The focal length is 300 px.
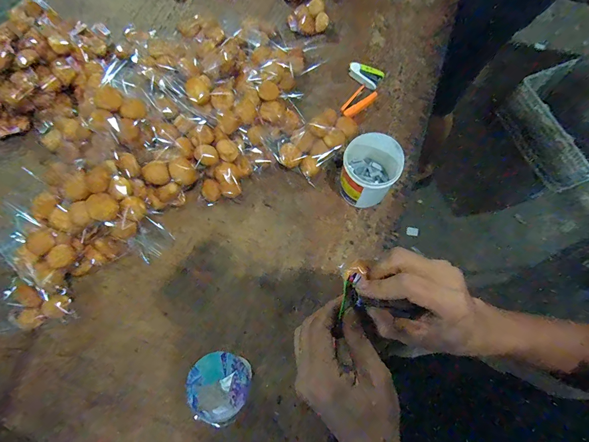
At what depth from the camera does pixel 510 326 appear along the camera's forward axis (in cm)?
32.6

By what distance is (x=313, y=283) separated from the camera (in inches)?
24.64

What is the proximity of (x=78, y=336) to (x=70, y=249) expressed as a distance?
0.186m

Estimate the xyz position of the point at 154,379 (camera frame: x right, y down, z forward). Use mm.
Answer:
(-276, 312, 598)

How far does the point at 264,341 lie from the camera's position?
60.0cm

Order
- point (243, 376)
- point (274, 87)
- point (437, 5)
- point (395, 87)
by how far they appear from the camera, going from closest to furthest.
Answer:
point (243, 376) → point (274, 87) → point (395, 87) → point (437, 5)

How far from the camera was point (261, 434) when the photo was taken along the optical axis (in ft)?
1.832

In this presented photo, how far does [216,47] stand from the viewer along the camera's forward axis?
73.6 centimetres

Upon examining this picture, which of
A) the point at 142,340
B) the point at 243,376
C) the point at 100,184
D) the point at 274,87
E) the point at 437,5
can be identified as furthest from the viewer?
the point at 437,5

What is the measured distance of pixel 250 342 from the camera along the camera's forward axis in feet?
1.973

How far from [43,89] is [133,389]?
28.59 inches

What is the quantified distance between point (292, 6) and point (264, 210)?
1.994ft

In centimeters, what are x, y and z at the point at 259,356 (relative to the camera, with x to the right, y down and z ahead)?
(-6.7, 26.5, 59.4)

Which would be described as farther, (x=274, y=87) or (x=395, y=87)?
(x=395, y=87)

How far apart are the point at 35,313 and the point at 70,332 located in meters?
0.074

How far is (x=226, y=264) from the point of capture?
660 millimetres

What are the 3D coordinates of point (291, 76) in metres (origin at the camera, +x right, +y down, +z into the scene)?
(-0.007, -0.354, 0.746)

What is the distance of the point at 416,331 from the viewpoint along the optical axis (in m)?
0.283

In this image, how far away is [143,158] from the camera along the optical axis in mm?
642

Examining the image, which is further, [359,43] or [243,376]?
[359,43]

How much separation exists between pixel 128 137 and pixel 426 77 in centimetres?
71.5

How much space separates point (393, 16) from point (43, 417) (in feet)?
3.979

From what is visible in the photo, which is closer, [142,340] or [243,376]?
[243,376]
